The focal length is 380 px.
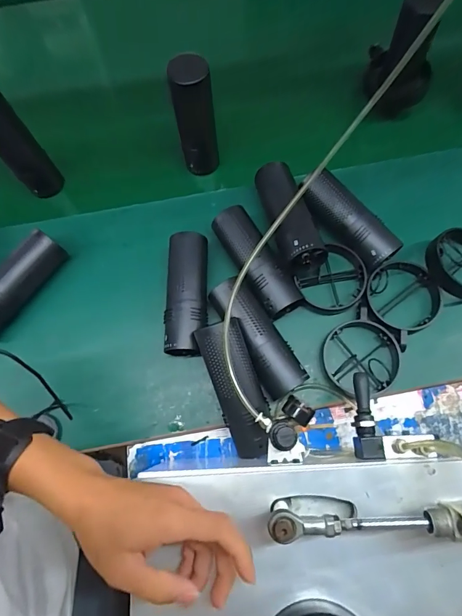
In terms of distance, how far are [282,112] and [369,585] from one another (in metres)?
0.703

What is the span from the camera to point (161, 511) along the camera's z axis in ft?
0.897

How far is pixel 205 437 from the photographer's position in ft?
1.657

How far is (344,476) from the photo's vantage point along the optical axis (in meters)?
0.348

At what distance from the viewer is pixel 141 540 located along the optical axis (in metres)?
0.270

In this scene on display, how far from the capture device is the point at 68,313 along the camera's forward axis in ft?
1.809

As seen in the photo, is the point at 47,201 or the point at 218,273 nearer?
the point at 218,273

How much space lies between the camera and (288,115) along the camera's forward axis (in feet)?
2.323

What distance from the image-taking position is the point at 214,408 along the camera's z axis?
1.636 ft

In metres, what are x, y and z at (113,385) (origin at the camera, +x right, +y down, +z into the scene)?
(-0.160, 0.106, 0.517)

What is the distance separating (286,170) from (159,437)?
414mm

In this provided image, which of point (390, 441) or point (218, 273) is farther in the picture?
point (218, 273)

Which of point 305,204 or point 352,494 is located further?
point 305,204

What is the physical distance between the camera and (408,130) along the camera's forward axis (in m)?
0.672

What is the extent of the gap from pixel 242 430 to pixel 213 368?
0.079 metres

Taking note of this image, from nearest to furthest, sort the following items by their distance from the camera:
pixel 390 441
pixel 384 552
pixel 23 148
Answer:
pixel 384 552, pixel 390 441, pixel 23 148

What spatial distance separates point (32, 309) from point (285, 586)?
463mm

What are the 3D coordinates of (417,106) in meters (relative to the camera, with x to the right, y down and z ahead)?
(0.318, -0.344, 0.648)

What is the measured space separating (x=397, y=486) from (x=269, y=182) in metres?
0.426

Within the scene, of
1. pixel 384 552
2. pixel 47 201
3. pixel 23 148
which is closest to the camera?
pixel 384 552

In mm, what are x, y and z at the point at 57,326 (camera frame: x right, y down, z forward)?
(-248, 27, 542)

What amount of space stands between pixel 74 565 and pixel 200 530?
8.65 inches

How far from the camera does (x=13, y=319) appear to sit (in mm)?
536
